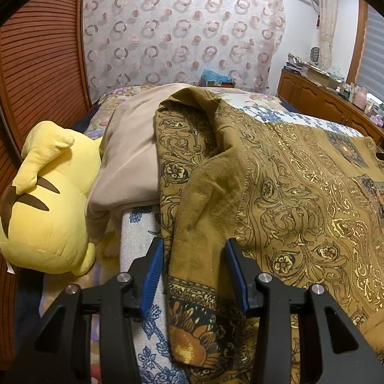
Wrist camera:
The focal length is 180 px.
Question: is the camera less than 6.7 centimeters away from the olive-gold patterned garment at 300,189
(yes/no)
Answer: No

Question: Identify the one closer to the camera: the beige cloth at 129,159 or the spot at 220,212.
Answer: spot at 220,212

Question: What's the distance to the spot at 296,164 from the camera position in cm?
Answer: 19.9

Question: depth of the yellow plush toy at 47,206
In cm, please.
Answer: 26.5

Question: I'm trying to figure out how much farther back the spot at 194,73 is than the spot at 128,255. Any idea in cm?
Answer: 160.8

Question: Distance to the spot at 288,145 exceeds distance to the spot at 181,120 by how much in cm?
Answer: 4.4

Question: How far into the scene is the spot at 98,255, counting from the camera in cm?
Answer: 36.3

